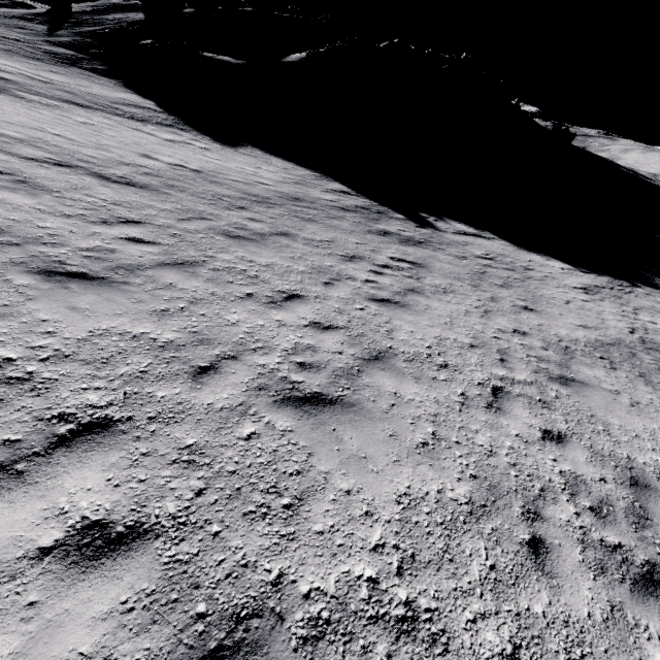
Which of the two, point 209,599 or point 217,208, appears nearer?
point 209,599

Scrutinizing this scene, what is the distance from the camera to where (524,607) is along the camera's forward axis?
2.85m

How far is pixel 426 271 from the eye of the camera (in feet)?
35.7

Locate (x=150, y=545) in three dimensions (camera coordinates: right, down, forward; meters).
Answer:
(-1.33, 1.59, 2.44)

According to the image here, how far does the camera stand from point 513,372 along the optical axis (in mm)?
6617

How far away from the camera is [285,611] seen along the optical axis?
2.35 metres

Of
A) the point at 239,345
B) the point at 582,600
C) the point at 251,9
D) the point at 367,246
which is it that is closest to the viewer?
the point at 582,600

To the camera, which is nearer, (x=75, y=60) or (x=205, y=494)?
(x=205, y=494)

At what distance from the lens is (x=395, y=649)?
235 cm

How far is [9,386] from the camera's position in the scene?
3178 millimetres

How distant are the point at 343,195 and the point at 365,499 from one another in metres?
17.4

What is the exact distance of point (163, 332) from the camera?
450 centimetres

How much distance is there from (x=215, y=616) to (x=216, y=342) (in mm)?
3108

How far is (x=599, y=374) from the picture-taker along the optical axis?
7816 millimetres

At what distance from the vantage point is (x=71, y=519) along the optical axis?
95.8 inches

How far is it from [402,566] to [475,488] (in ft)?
4.78

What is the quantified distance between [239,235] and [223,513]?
725 cm

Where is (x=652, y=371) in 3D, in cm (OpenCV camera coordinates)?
(874, 113, 895)

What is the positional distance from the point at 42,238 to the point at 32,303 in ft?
7.07

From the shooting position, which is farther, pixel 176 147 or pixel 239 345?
pixel 176 147

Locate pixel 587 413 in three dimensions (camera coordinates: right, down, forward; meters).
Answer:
(4.78, 1.54, 6.13)

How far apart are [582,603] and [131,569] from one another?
12.7 feet

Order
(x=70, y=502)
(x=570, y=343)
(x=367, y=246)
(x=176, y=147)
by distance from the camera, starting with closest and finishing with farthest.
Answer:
(x=70, y=502) < (x=570, y=343) < (x=367, y=246) < (x=176, y=147)
